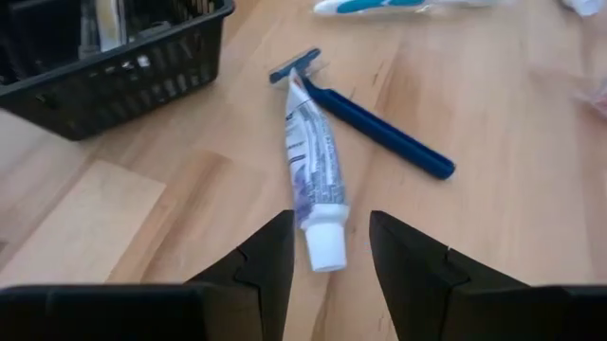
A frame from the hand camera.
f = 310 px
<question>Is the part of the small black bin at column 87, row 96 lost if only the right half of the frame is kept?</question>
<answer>Yes</answer>
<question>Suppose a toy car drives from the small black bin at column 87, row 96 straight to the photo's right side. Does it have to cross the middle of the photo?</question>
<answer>Yes</answer>
